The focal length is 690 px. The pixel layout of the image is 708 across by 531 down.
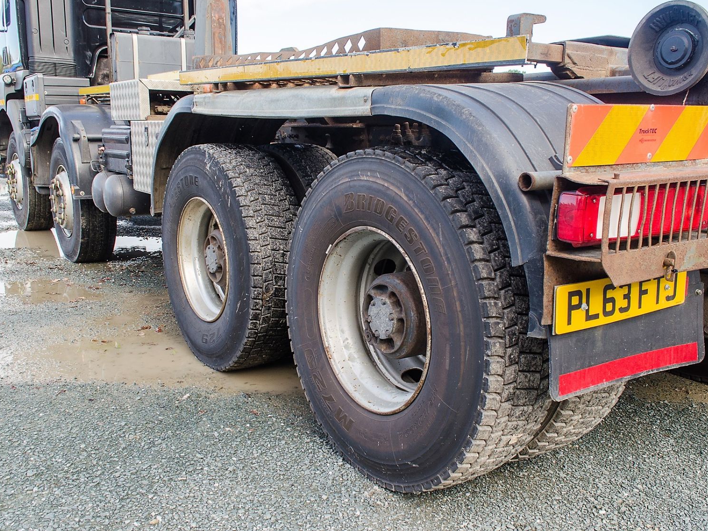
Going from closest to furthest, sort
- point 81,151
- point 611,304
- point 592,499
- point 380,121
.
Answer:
1. point 611,304
2. point 592,499
3. point 380,121
4. point 81,151

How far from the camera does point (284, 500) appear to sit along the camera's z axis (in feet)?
7.95

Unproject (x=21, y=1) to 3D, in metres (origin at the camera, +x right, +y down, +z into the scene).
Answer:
(-3.23, -2.56, 6.67)

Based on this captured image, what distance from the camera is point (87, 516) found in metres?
2.31

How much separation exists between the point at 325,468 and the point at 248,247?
1.10m

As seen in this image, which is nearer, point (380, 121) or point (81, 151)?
point (380, 121)

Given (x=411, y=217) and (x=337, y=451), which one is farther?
(x=337, y=451)

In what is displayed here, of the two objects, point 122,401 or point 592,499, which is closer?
point 592,499

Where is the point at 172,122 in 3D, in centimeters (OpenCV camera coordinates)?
(-100, -79, 382)

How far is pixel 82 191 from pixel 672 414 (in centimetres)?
482

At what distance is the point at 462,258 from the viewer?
6.93 ft

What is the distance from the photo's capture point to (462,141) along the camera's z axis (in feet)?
7.00

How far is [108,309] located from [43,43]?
3351mm

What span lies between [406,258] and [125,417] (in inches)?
62.5

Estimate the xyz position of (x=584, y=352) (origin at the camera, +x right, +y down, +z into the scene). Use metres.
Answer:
(0.67, 0.25, 2.03)

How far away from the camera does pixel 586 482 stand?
2.59 meters

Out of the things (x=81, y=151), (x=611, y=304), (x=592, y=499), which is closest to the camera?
(x=611, y=304)

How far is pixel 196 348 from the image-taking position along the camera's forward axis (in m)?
3.84

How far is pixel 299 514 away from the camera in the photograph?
234cm

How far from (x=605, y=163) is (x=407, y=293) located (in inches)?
31.4

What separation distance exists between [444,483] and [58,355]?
262 cm

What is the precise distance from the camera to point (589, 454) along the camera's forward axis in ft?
9.19

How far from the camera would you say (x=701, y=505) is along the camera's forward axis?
2.46 m
